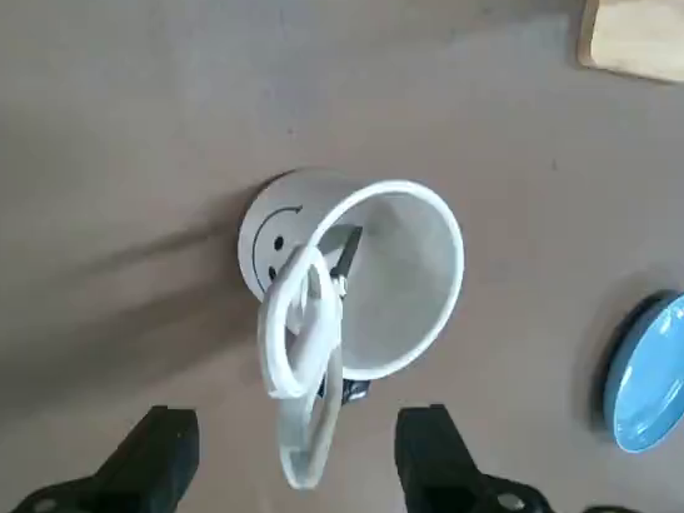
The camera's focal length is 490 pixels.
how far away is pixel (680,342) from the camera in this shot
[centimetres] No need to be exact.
Pixel (680,342) sits about 57 centimetres away.
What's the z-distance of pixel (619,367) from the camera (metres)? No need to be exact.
0.50 metres or so.
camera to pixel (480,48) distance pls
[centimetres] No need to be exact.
It's roughly 33 centimetres from the lens.
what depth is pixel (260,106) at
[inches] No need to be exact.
Roughly 10 inches from the viewpoint.
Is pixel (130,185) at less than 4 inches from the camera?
no
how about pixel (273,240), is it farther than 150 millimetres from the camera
yes
